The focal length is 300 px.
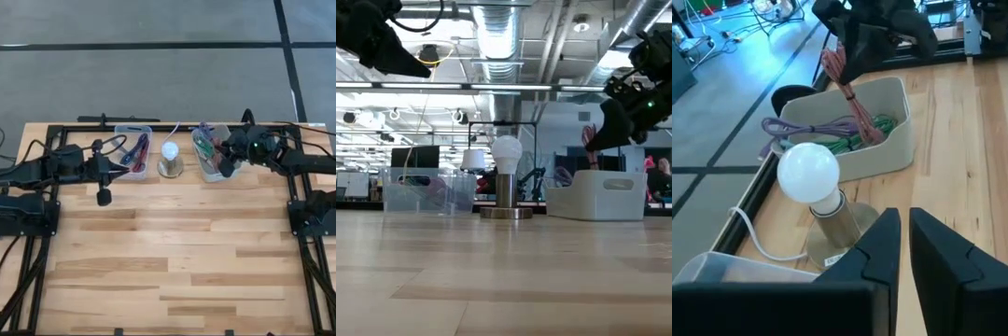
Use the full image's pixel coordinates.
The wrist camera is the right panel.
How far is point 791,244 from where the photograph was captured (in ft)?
1.306

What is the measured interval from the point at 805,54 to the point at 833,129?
2862 millimetres

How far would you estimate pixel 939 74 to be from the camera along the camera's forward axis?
1.913ft

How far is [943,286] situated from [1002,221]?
12.05 inches

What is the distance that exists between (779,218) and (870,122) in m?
0.189

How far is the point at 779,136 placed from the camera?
1.449 feet

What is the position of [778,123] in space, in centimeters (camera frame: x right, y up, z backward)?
(-8.7, 6.3, -44.7)

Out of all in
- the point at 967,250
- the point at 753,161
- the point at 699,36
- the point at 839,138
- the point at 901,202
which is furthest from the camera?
the point at 699,36

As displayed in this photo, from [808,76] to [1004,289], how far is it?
9.237 ft

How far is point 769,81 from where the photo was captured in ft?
9.405

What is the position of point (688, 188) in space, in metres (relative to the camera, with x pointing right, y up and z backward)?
(-0.952, -0.128, -2.041)

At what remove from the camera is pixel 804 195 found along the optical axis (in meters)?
0.281

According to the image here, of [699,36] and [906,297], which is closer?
[906,297]

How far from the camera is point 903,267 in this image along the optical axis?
1.068 feet

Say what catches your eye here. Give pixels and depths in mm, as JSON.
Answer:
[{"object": "white bin", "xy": [857, 140], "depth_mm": 472}, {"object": "bulb lamp", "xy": [810, 177], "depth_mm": 277}]

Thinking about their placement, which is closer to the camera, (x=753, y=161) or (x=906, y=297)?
(x=906, y=297)

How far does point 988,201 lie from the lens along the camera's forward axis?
34.8 centimetres

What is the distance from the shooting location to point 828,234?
33.5 cm
